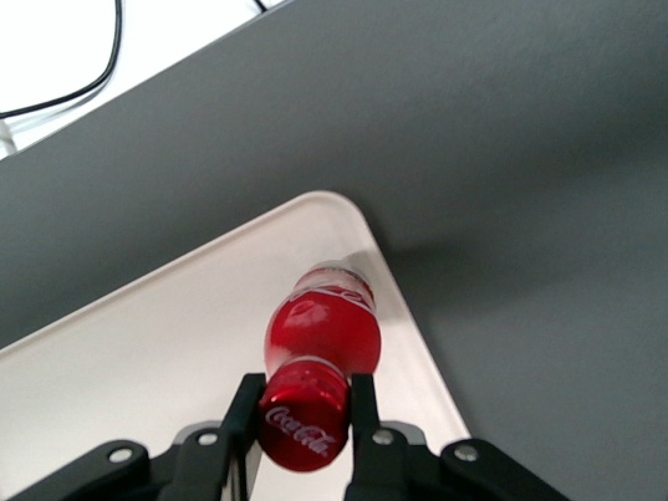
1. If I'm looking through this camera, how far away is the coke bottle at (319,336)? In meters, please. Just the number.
0.172
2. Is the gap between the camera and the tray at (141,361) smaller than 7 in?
Nope.
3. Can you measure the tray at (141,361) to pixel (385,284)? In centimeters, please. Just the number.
19.4
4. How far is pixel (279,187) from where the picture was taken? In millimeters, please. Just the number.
343
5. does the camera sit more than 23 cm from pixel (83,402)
Yep.
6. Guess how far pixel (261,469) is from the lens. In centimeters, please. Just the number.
35.6
